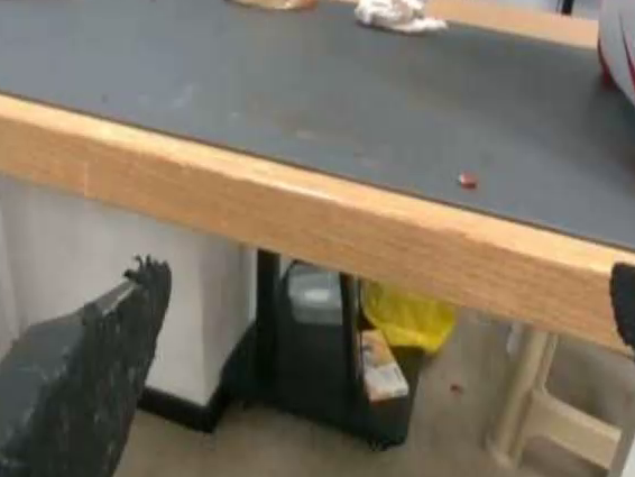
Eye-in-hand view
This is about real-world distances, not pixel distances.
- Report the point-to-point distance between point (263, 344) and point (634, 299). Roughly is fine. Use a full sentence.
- Point (263, 344) and point (634, 299) are 121 centimeters apart.
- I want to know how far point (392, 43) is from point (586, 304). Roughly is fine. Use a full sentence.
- Going straight from point (392, 43) to point (586, 304) covers 28 centimeters.
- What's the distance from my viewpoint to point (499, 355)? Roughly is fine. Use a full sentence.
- Point (499, 355) is at a depth of 150 centimeters.
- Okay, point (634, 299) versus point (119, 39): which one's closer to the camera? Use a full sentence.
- Looking at point (634, 299) and point (119, 39), the camera sits closer to point (634, 299).
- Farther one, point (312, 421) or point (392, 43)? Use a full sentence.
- Between point (312, 421) and point (392, 43), the one lying at greater depth is point (312, 421).
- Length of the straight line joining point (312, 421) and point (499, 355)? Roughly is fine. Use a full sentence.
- The distance of point (312, 421) from point (499, 355) is about 58 centimeters.
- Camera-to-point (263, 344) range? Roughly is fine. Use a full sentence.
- From the viewpoint of this photo, point (263, 344) is 130 centimeters away.
